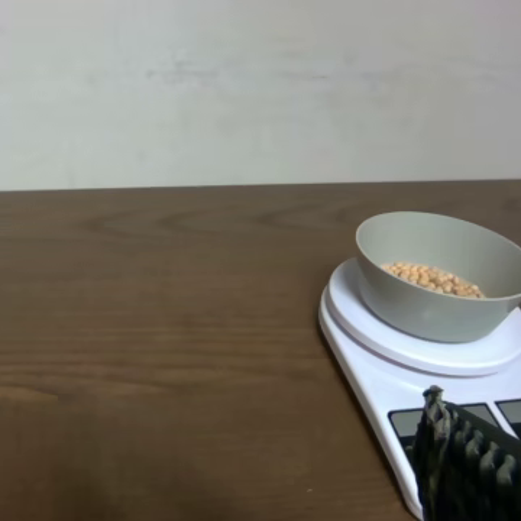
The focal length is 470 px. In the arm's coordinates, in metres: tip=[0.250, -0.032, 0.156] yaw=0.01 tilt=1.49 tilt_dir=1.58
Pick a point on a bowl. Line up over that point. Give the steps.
Bowl: pixel (417, 238)
Going straight down, the gripper lands: below the image
Offset right in the image ≈ 0.179 m
Offset up in the image ≈ 0.270 m
Image right, in the arm's axes = (cos(yaw), sin(yaw)) = (cos(0.01), sin(0.01)) = (1.000, 0.010)
Image up, in the arm's axes = (-sin(yaw), cos(yaw)) = (-0.010, 1.000)
Move = offset right · image right + offset up · image up = 0.179 · (1.000, 0.010) + 0.270 · (-0.010, 1.000) = (0.176, 0.272) m
Goal = tip + move = (0.250, -0.032) + (0.176, 0.272) = (0.426, 0.240) m
Distance to move = √(0.176² + 0.272²) = 0.324 m
Lined up already (within 0.02 m)? 0.324 ≥ 0.02, so no
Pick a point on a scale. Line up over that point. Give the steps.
Scale: pixel (501, 375)
Going straight down, the gripper lands: below the image
Offset right in the image ≈ 0.205 m
Offset up in the image ≈ 0.163 m
Image right, in the arm's axes = (cos(yaw), sin(yaw)) = (cos(0.01), sin(0.01)) = (1.000, 0.010)
Image up, in the arm's axes = (-sin(yaw), cos(yaw)) = (-0.010, 1.000)
Move = offset right · image right + offset up · image up = 0.205 · (1.000, 0.010) + 0.163 · (-0.010, 1.000) = (0.203, 0.165) m
Goal = tip + move = (0.250, -0.032) + (0.203, 0.165) = (0.453, 0.133) m
Distance to move = √(0.203² + 0.165²) = 0.262 m
Lined up already (within 0.02 m)? 0.262 ≥ 0.02, so no
